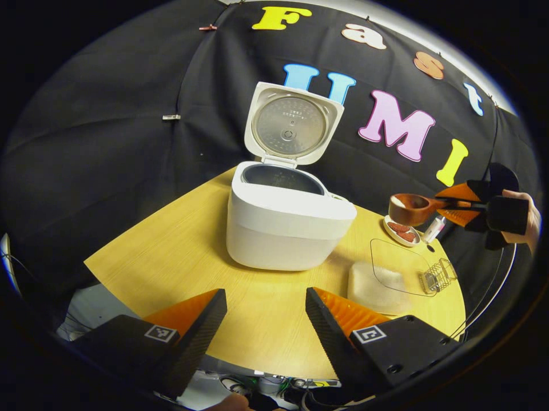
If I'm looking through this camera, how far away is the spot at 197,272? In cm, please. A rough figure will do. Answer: Roughly 31cm.
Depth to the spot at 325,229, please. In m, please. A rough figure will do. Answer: 0.29m.
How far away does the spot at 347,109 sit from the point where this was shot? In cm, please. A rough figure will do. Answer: Somewhere near 67cm.
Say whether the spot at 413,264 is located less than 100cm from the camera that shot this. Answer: yes
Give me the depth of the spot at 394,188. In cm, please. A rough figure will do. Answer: Roughly 76cm from the viewpoint.
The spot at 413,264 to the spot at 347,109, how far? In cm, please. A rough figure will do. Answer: That's roughly 77cm.
